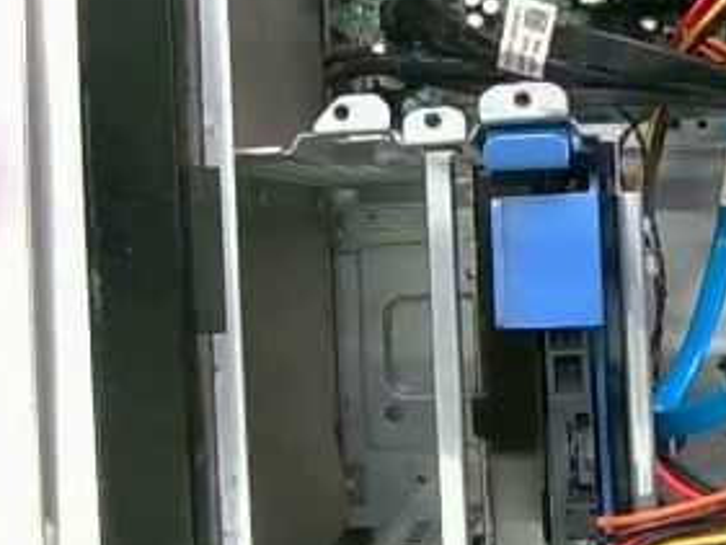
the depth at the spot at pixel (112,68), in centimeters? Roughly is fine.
20 centimeters.
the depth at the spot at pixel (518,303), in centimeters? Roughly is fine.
20 centimeters.
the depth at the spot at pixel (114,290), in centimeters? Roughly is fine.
20 centimeters.
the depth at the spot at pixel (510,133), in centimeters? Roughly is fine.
20 centimeters.
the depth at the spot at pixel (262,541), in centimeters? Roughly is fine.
26 centimeters.
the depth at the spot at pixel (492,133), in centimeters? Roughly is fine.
20 centimeters.
